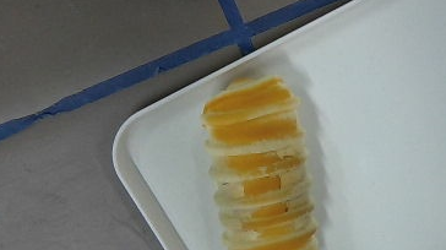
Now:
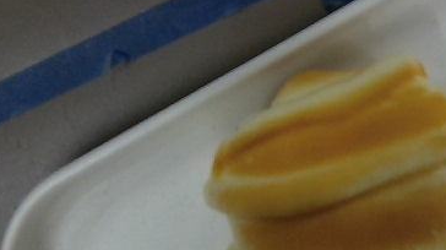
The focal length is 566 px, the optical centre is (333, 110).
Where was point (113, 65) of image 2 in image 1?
[159, 72]
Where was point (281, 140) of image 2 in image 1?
[222, 100]
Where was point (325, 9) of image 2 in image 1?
[242, 54]
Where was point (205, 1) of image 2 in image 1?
[195, 49]
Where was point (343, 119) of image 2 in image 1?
[244, 94]
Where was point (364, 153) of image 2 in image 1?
[250, 105]
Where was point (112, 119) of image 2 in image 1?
[156, 93]
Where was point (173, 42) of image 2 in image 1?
[182, 64]
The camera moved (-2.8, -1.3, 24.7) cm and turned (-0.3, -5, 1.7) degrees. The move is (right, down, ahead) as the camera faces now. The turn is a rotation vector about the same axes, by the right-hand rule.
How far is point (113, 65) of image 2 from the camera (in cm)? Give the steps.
Match in image 1: (159, 72)
Lens distortion: small
With the camera's turn undone = (159, 72) rotated by (0.3, 5, -1.7) degrees = (211, 74)
Shift in x = 211 - 113 = 98 px
Pixels from centre = 211 - 333 = -122 px
Depth = (focal length * move right - pixels from centre * move ahead) / shift = (566 * (-2.8) - (-122) * 24.7) / 98 = (-1584.8 - (-3013.4)) / 98 = 1428.6 / 98 = 14.6 cm
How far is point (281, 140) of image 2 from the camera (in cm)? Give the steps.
Match in image 1: (222, 100)
Lens distortion: small
With the camera's turn undone = (222, 100) rotated by (0.3, 5, -1.7) degrees = (272, 100)
Shift in y = 100 - 140 = -40 px
Pixels from centre = 100 - 110 = -10 px
Depth = (focal length * move down - pixels from centre * move ahead) / shift = (566 * (-1.3) - (-10) * 24.7) / (-40) = (-735.8 - (-247)) / (-40) = -488.8 / (-40) = 12.2 cm
